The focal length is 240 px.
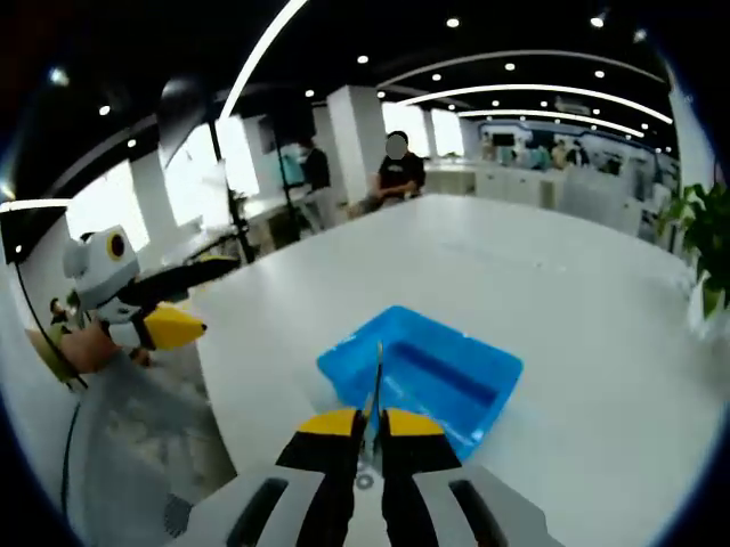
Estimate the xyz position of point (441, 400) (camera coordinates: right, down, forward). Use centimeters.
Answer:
(7.7, 11.5, 22.6)

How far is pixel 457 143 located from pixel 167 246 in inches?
269.89

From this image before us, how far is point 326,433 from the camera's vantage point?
77 mm

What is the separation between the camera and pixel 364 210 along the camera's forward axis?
2258 mm

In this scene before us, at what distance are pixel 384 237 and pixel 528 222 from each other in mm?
482

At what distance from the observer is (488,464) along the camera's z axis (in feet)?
0.511

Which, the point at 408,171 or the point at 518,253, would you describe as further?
the point at 408,171

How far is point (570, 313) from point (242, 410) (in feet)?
1.616

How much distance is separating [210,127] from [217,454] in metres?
0.994

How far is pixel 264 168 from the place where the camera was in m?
3.475

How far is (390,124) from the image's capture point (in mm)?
4090

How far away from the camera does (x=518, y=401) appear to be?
20.1 centimetres

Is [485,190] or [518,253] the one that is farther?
[485,190]

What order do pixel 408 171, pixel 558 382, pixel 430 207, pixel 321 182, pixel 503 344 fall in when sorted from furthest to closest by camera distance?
pixel 321 182
pixel 408 171
pixel 430 207
pixel 503 344
pixel 558 382

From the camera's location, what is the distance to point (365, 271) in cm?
51.6

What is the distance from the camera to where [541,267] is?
1.350 feet

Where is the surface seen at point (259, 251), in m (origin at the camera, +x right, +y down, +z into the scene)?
(-1.256, -0.453, 2.580)
